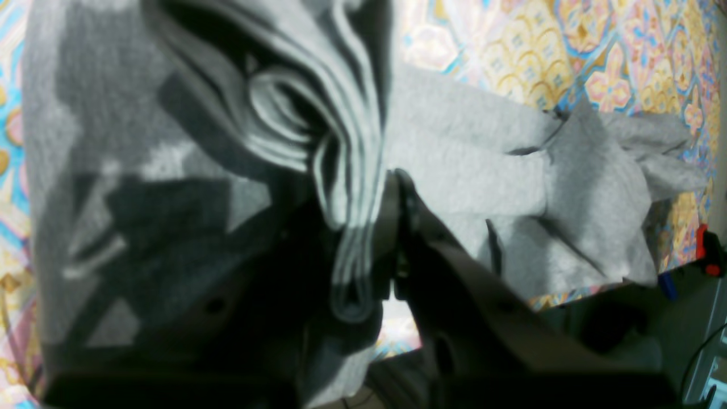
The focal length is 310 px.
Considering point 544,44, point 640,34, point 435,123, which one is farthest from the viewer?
point 640,34

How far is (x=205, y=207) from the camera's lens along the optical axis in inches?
5.29

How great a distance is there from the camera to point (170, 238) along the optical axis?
129 millimetres

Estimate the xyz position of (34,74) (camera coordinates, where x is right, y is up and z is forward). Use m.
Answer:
(-0.121, 0.048, 0.109)

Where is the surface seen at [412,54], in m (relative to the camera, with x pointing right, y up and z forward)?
(0.028, 0.101, 0.202)

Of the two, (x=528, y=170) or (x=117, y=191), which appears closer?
(x=117, y=191)

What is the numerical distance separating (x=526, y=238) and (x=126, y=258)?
27.7 cm

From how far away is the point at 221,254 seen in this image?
139 millimetres

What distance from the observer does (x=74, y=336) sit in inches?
4.73

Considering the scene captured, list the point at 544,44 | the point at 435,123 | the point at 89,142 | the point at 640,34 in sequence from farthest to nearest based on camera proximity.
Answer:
1. the point at 640,34
2. the point at 544,44
3. the point at 435,123
4. the point at 89,142

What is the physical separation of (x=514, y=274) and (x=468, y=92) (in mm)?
155

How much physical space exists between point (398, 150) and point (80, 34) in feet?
0.473

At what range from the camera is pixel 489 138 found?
21.5cm

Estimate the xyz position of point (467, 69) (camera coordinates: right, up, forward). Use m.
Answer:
(0.072, 0.102, 0.226)

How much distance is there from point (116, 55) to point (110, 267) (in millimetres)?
81

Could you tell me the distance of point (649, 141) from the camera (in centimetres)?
32.4

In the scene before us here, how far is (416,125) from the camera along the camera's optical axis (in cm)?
18.8

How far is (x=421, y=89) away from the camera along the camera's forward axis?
0.626ft

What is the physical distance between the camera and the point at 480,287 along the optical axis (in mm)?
67

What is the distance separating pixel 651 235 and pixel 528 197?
0.273 m

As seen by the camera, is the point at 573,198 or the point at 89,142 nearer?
the point at 89,142

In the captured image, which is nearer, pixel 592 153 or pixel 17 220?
pixel 17 220

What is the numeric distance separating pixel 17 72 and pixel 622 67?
18.35 inches
